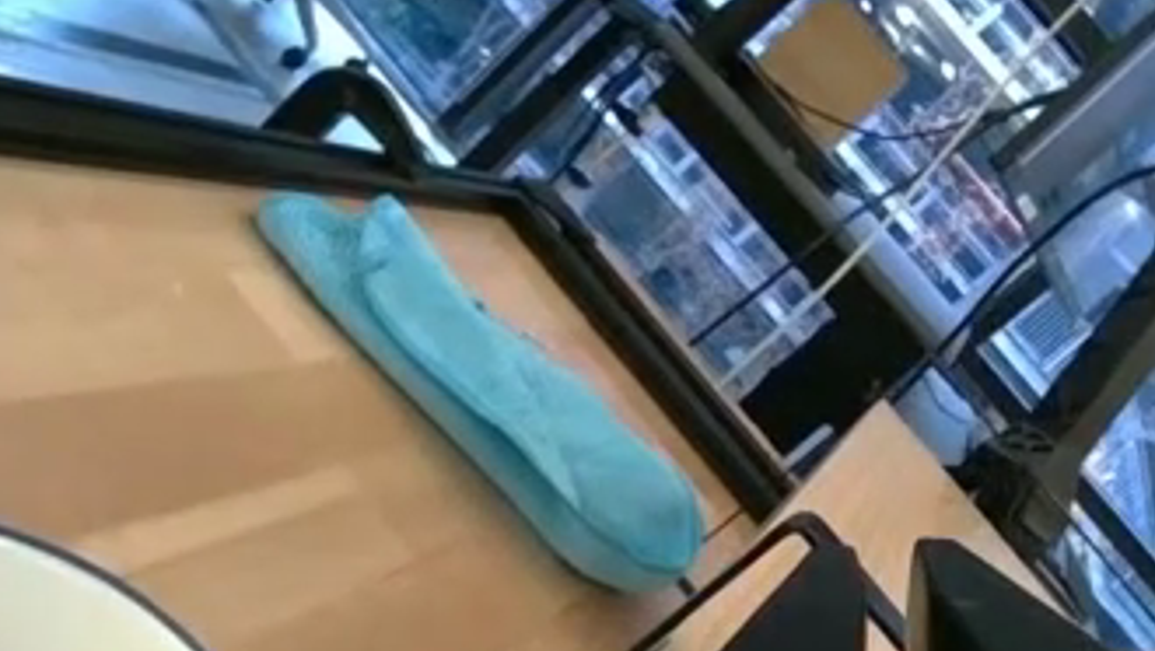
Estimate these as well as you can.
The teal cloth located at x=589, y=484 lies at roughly 51.8 cm from the camera.
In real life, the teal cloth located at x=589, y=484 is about 24.1 cm long.
